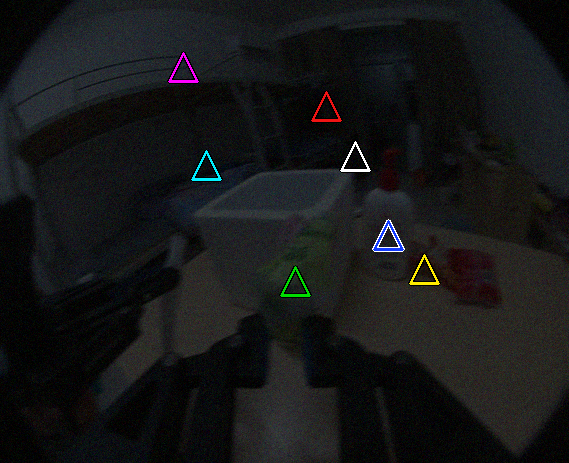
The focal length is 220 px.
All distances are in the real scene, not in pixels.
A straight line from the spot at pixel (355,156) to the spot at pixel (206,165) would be 202.3 centimetres long.
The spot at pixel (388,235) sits 28.1 centimetres from the camera.
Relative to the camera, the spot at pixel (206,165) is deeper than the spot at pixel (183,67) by 137.5 centimetres.
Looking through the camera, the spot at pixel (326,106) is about 274.0 centimetres away.
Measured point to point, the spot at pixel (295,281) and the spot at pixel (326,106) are 338.9 centimetres apart.
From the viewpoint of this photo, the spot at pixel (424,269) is 31.8 centimetres away.
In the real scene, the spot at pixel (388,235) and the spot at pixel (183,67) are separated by 170.1 centimetres, point to point.
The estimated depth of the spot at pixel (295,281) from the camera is 8.7 centimetres.
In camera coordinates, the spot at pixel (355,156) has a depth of 282.9 centimetres.
